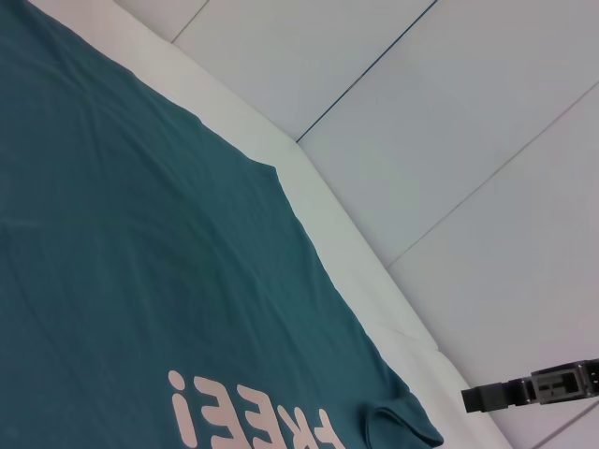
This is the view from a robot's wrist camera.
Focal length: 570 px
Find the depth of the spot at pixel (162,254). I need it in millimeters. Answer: 422 millimeters
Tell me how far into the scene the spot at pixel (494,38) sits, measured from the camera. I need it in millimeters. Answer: 1009 millimeters
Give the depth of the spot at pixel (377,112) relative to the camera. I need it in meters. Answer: 1.131 meters
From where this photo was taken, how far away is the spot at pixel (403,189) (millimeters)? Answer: 1051 millimeters
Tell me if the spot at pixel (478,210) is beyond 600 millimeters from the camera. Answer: yes
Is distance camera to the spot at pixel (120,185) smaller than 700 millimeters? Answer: yes
